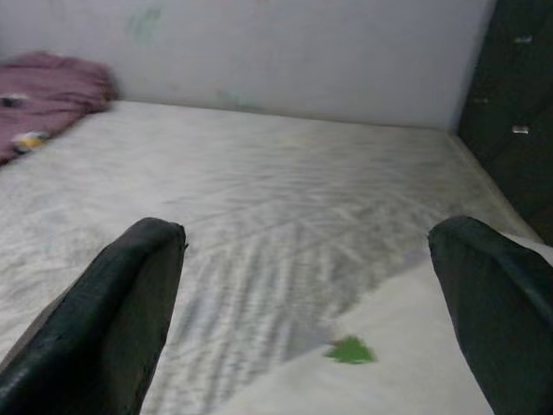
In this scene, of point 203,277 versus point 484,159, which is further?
point 484,159

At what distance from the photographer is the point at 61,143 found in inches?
42.01

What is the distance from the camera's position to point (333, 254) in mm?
706

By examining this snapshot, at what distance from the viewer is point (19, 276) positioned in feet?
2.035

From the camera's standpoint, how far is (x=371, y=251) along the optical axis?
2.353ft

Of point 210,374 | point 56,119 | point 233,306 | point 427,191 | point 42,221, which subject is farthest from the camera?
point 56,119

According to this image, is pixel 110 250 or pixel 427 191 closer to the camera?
pixel 110 250

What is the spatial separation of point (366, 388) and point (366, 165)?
0.772 metres

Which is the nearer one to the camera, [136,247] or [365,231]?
[136,247]

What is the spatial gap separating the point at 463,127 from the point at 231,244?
87.0cm

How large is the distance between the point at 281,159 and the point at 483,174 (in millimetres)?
534

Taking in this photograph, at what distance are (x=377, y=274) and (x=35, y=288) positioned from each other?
1.818 feet

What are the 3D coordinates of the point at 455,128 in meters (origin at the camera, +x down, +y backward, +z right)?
(-0.259, -1.250, 0.587)

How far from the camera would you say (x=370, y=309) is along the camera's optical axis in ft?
1.376

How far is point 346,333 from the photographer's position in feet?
1.292

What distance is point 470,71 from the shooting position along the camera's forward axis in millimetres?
1180

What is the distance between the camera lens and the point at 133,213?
2.587 feet

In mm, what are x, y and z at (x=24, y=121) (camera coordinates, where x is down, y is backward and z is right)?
(-244, -1104, -719)

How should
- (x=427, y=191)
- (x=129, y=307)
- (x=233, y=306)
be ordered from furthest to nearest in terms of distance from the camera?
1. (x=427, y=191)
2. (x=233, y=306)
3. (x=129, y=307)

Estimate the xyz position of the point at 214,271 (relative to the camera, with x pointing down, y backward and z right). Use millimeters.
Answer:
(108, -650, -104)

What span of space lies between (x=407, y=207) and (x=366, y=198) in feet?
0.305

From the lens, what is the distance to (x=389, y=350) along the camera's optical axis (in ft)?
1.173
